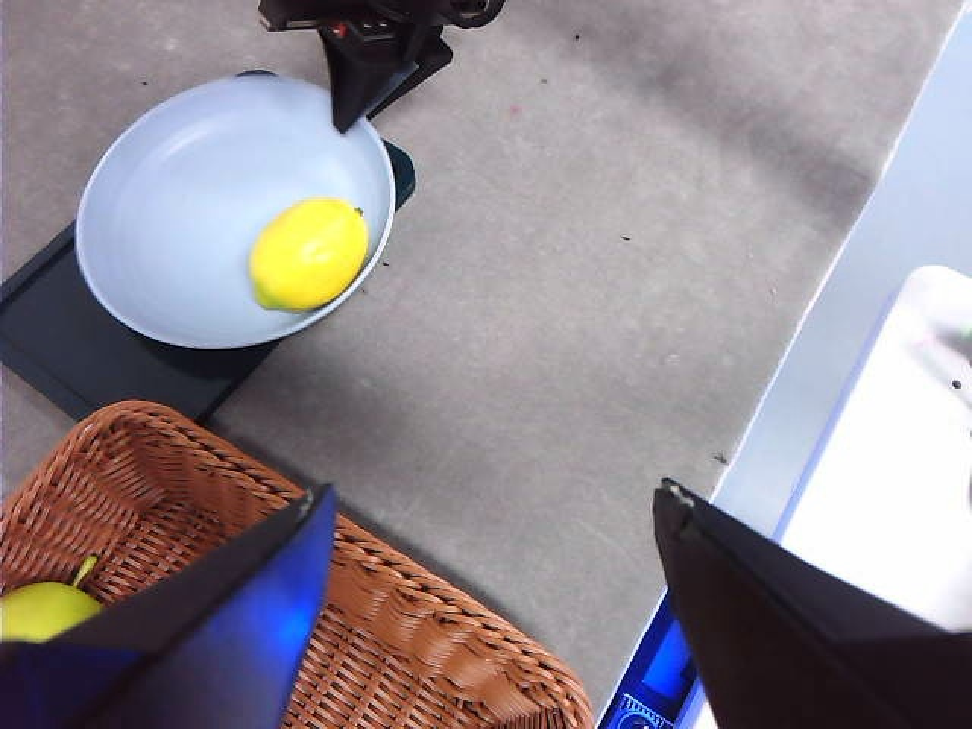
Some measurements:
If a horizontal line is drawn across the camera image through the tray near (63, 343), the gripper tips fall below it.
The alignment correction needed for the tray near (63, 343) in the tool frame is 0.272 m left and 0.067 m down.
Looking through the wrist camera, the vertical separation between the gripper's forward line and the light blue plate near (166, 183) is 0.022 m up.
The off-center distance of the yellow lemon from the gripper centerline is 0.111 m left.
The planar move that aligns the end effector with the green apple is 0.205 m left and 0.138 m down.
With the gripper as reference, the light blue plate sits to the left.
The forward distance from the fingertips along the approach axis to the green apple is 0.136 m.
